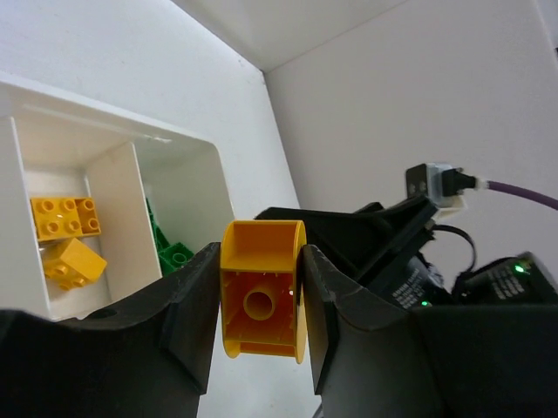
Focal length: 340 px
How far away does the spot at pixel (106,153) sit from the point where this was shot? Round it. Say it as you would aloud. Twenty-eight centimetres.
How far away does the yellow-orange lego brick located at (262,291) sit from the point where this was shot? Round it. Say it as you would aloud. Thirteen centimetres.
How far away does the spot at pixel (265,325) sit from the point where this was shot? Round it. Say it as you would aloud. Fourteen centimetres.
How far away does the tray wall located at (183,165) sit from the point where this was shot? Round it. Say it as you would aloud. Thirty-five centimetres.
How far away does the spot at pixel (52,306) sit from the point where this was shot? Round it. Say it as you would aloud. Twenty-five centimetres.
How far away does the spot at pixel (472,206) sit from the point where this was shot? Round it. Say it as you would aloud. Sixty-seven centimetres.
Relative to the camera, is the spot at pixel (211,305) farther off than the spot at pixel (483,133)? No.
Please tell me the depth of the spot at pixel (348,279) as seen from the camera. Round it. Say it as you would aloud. Ten centimetres.
